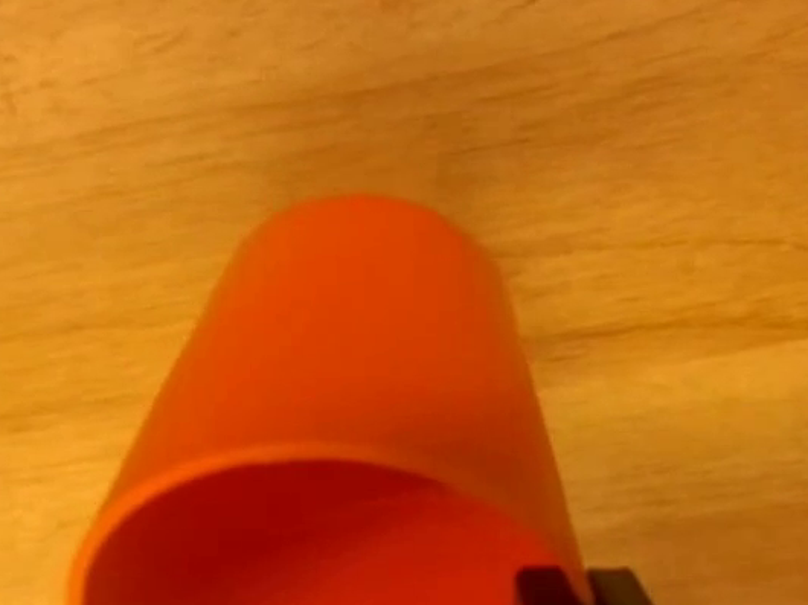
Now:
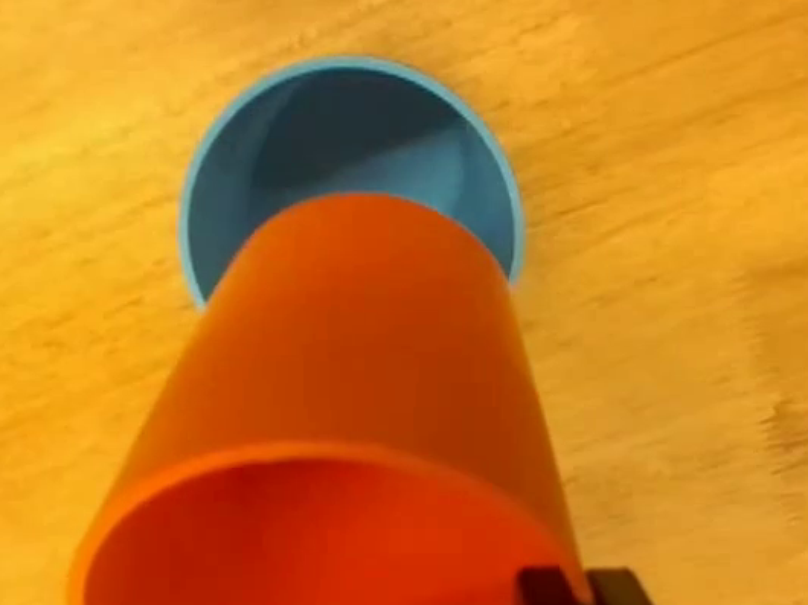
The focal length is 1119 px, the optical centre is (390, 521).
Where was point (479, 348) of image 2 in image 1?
moved
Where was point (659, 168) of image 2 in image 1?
out of view
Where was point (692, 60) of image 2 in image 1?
out of view
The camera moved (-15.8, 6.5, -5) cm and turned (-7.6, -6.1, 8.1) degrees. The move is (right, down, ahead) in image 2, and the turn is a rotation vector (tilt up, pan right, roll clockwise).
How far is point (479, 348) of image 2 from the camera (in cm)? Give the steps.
Same point in image 1: it moved, so can't triangulate
Depth by eye ≈ 18.8 cm
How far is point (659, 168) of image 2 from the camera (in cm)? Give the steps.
Same point in image 1: out of view, so can't triangulate
Depth by eye ≈ 32.0 cm
